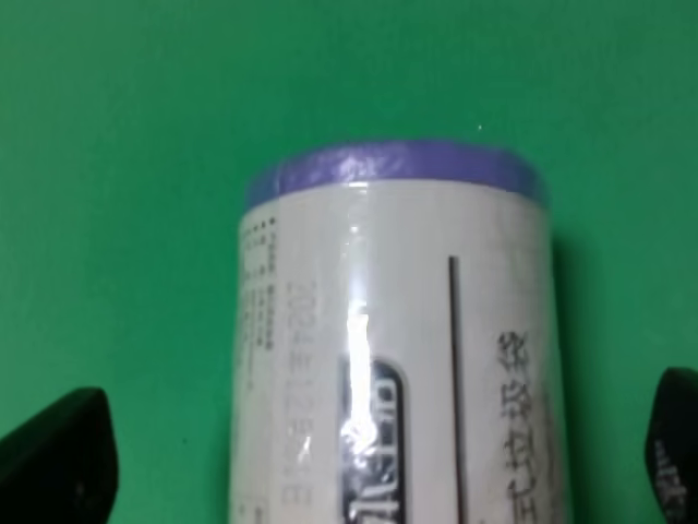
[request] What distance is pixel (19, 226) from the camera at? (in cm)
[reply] 18.4 cm
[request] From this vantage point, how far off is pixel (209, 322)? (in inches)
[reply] 6.9 in
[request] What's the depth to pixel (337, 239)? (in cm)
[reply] 11.2 cm
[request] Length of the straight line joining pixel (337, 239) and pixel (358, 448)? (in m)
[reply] 0.034 m
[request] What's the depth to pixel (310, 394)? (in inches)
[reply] 4.2 in
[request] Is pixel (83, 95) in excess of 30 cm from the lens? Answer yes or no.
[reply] no
